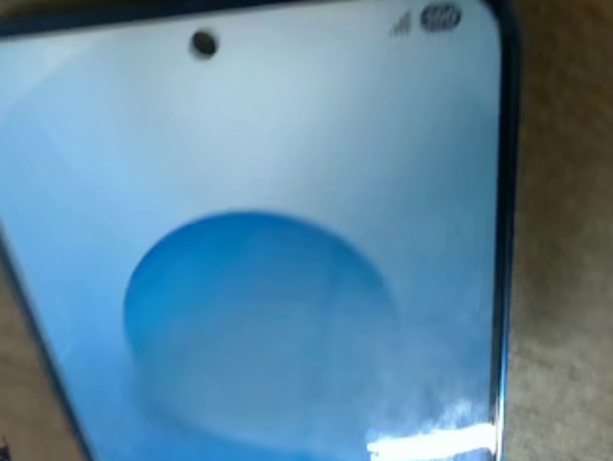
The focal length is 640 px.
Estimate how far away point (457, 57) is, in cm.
8.3
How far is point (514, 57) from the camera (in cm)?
8.7
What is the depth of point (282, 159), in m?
0.090
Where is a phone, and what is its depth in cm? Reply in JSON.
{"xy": [235, 153], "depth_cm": 9.0}
